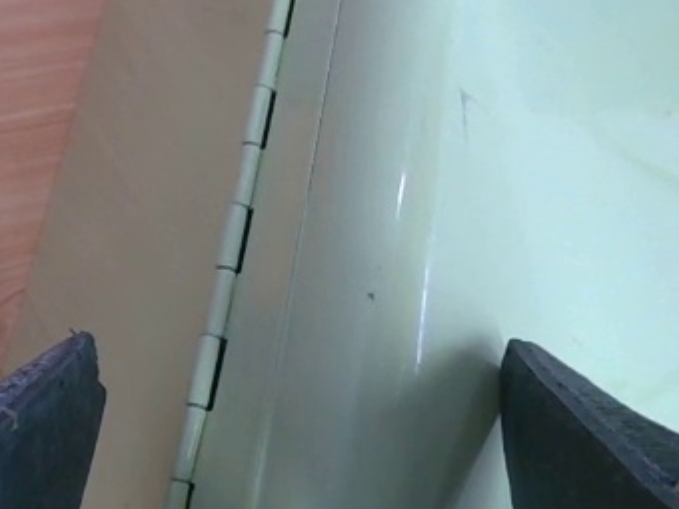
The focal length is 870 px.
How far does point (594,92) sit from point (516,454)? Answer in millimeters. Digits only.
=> 81
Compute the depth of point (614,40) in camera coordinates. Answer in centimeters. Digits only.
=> 18.5
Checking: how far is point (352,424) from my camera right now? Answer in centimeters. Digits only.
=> 13.6
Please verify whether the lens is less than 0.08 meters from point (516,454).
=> No
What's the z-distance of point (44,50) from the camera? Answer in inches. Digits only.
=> 12.8
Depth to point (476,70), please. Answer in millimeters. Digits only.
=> 160
